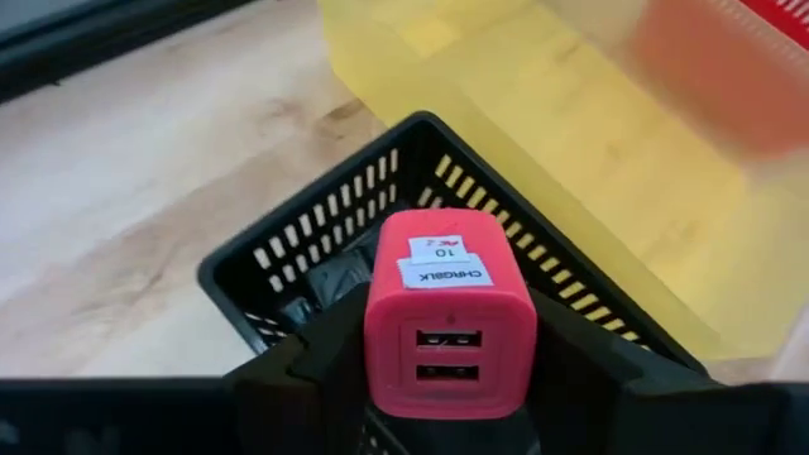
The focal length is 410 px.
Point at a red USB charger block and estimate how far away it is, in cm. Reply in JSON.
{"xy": [450, 314], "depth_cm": 7.7}
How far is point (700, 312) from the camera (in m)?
0.223
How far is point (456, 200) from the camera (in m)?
0.187
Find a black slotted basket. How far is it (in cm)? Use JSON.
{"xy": [417, 169], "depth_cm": 19.0}
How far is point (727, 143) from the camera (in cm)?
26.9
